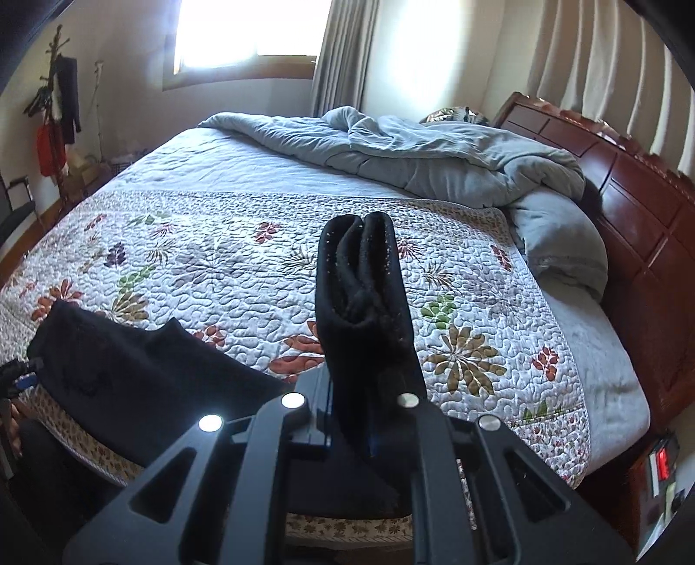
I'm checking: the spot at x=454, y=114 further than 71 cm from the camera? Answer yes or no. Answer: yes
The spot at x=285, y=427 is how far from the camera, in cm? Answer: around 6.9 cm
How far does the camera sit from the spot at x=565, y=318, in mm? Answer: around 506 mm
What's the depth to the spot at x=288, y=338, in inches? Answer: around 15.1 in
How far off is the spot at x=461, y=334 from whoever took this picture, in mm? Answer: around 430 mm
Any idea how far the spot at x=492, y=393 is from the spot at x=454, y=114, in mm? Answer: around 1969 mm
